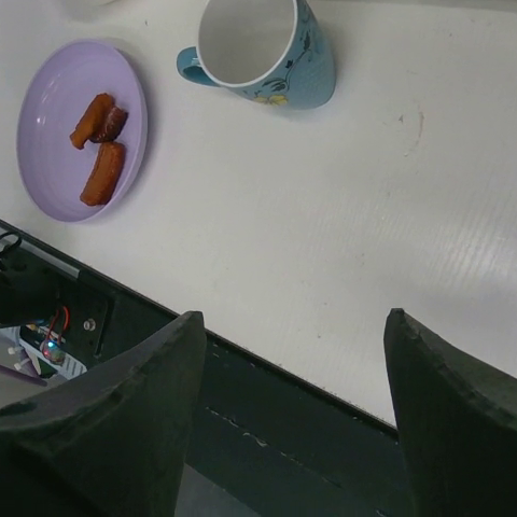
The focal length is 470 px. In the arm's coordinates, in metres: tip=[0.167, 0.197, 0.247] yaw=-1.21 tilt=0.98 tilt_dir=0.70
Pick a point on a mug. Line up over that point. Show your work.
Mug: at (262, 54)
Where the gripper would land: (435, 290)
Error right in the picture ≈ -0.128 m
Error up in the picture ≈ 0.194 m
Picture right, in the arm's axes = (cos(yaw), sin(yaw)) = (cos(-1.21), sin(-1.21)) = (0.353, -0.936)
Picture up, in the arm's axes = (-sin(yaw), cos(yaw)) = (0.936, 0.353)
Move = error right × picture right + error up × picture up = -0.128 × (0.353, -0.936) + 0.194 × (0.936, 0.353) = (0.136, 0.188) m
Target = tip + move = (0.167, 0.197) + (0.136, 0.188) = (0.303, 0.385) m
Length of the move = √(0.136² + 0.188²) = 0.232 m
Lined up to begin with (within 0.02 m)? 0.232 ≥ 0.02, so no
